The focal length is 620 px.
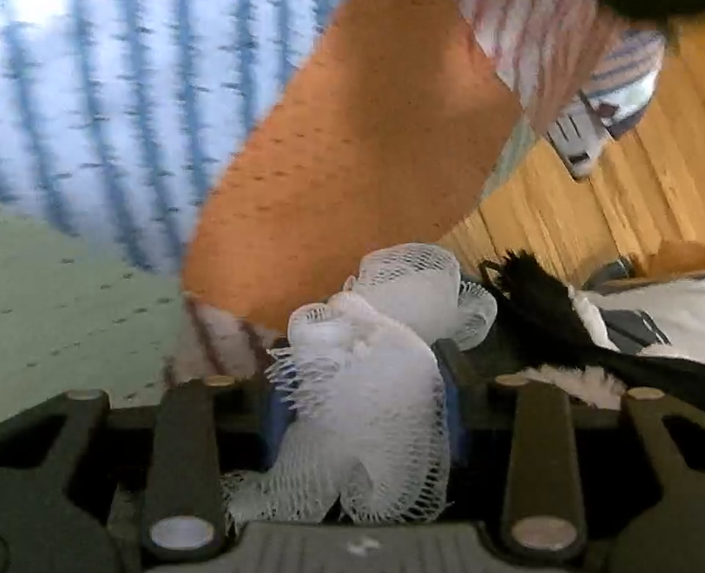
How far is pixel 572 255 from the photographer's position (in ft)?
3.18

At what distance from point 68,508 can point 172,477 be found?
0.01m

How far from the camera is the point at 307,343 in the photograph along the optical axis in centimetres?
13.6

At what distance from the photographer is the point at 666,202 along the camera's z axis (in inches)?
43.28

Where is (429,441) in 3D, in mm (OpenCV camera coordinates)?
(16, 33, 129)

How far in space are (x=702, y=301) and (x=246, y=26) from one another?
0.56 m

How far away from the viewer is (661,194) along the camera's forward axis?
1.10 metres

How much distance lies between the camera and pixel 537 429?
0.09 m

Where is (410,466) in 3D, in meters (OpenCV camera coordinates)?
(0.012, 0.039, 0.129)

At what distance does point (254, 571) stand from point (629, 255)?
100.1 cm

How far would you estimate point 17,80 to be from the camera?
0.355ft

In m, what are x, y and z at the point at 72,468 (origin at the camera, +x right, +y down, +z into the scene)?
(-0.036, 0.025, 0.073)

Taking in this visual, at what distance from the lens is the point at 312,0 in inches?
5.81

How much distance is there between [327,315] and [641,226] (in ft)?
3.50

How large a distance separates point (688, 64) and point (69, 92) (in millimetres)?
1536

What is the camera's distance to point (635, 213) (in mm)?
1052

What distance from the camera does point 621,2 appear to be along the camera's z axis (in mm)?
94

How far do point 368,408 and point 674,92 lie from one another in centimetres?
137.8
